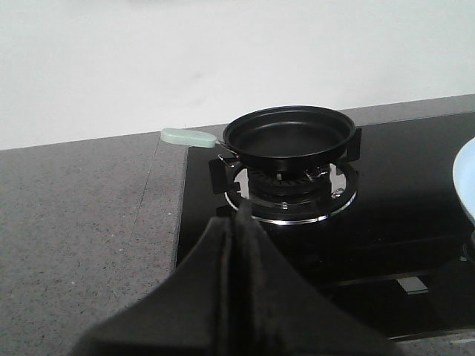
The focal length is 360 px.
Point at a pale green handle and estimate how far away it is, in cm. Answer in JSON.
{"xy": [177, 136], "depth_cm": 41.2}
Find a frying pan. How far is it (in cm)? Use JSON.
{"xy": [286, 139], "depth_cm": 50.4}
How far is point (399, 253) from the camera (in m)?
0.372
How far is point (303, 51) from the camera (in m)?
0.693
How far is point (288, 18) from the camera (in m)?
0.663
